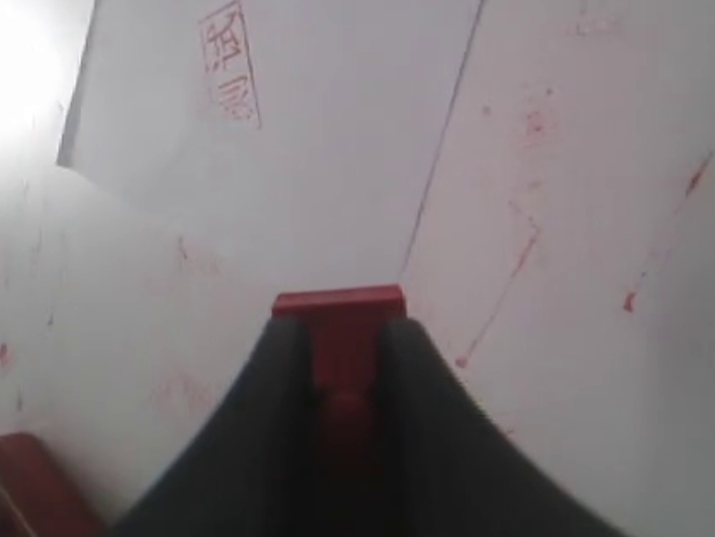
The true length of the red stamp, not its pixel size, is 0.034 m.
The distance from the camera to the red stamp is 0.253 m.
